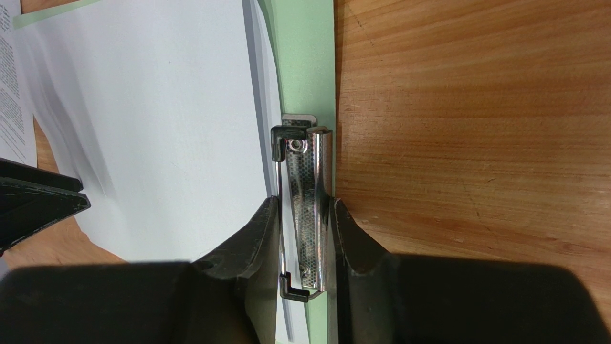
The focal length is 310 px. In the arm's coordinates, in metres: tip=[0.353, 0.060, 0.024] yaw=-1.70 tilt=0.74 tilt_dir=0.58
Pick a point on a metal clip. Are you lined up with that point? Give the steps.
Metal clip: pixel (304, 157)
Spot straight below the gripper: (300, 206)
Offset right in the image ≈ 0.003 m
Offset up in the image ≈ 0.026 m
Image right, in the arm's axes = (cos(yaw), sin(yaw)) = (cos(-1.70), sin(-1.70)) = (-0.129, -0.992)
Image up, in the arm's axes = (-sin(yaw), cos(yaw)) = (0.992, -0.129)
Move = offset right × image right + offset up × image up = 0.003 × (-0.129, -0.992) + 0.026 × (0.992, -0.129) = (0.025, -0.006) m
Target = tip + move = (0.353, 0.060) + (0.025, -0.006) = (0.378, 0.054) m
Length of the move = √(0.025² + (-0.006)²) = 0.026 m
Lined up (within 0.02 m)? 0.026 ≥ 0.02, so no
